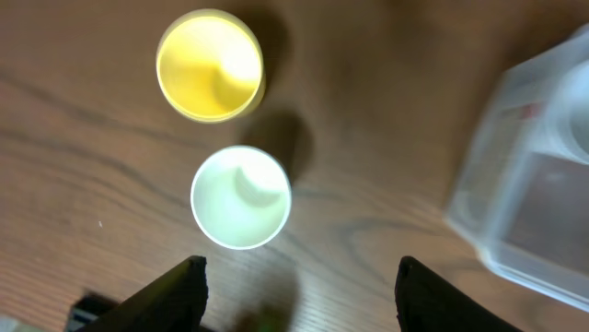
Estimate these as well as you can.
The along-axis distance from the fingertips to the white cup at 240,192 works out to eighteen centimetres.
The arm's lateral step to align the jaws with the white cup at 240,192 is six centimetres to the left.
